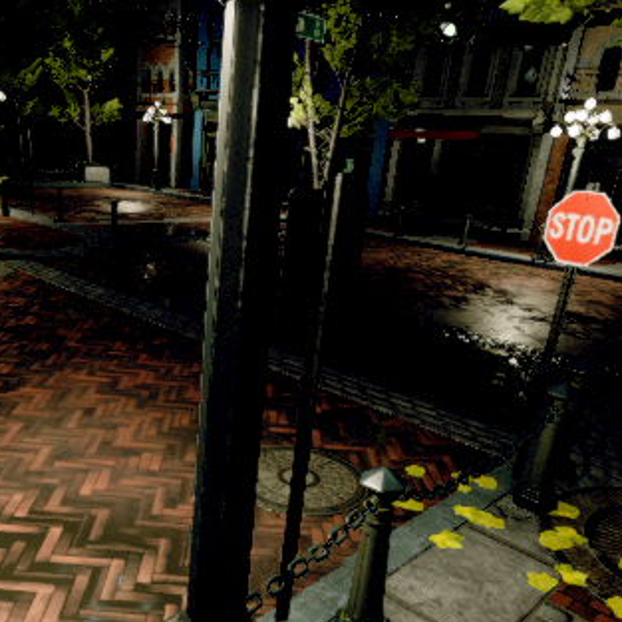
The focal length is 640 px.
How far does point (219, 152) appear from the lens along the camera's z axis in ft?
4.48

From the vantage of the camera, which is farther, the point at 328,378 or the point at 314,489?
the point at 328,378

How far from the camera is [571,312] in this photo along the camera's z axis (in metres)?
11.7

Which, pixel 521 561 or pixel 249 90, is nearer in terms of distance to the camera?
pixel 249 90

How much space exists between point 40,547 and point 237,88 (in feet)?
10.3

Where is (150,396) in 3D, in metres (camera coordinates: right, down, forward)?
(-1.54, 0.83, 5.86)

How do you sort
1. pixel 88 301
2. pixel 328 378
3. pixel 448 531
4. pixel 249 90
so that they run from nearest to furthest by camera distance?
pixel 249 90, pixel 448 531, pixel 328 378, pixel 88 301

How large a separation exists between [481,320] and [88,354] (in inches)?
245

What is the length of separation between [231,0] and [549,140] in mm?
21029

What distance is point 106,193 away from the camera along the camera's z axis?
2692 centimetres

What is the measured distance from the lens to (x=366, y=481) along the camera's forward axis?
108 inches

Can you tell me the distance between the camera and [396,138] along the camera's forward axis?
2413 centimetres

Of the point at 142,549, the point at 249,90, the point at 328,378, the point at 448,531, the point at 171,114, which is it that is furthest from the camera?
the point at 171,114

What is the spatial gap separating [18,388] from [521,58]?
1985 cm

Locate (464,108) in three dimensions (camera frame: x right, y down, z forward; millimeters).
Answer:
(4805, -6418, 22698)

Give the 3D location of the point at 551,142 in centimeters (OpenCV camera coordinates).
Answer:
(688, -476, 2063)

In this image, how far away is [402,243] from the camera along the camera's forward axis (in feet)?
62.0

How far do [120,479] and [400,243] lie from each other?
15.4m

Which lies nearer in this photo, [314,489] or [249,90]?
[249,90]

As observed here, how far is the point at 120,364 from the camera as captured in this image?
261 inches

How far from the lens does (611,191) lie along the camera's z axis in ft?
65.8

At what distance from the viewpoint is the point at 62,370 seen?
6253 mm

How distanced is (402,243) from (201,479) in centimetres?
1774
